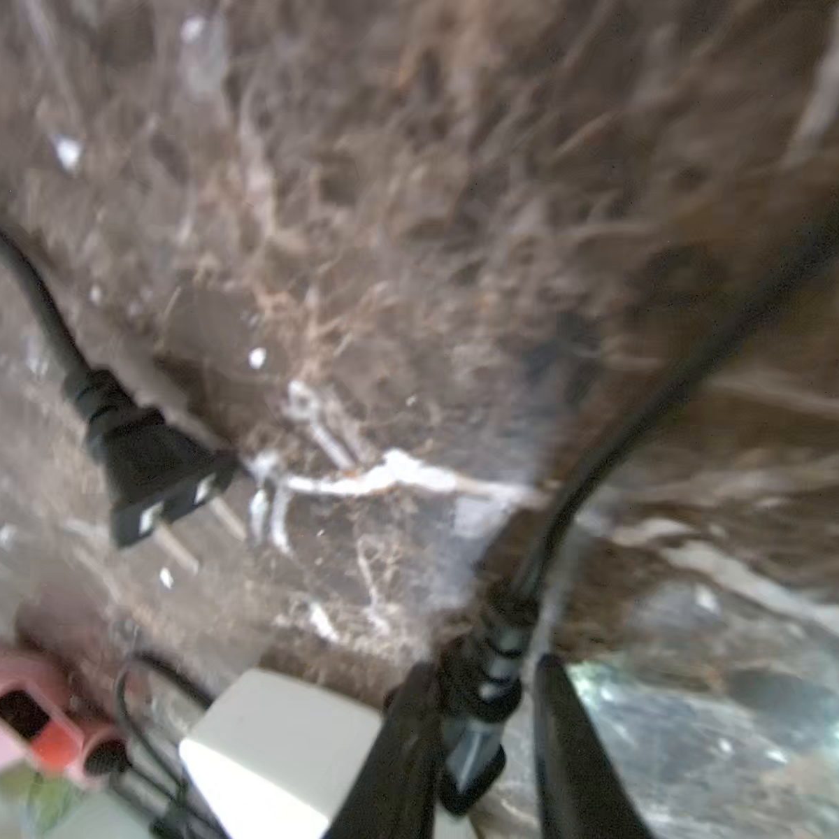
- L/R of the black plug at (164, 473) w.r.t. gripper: Left
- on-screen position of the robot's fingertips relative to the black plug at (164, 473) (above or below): Below
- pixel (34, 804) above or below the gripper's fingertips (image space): Below
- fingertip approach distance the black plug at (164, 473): 2.7 centimetres
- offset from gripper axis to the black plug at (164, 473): 7.4 centimetres to the left, 3.0 centimetres up
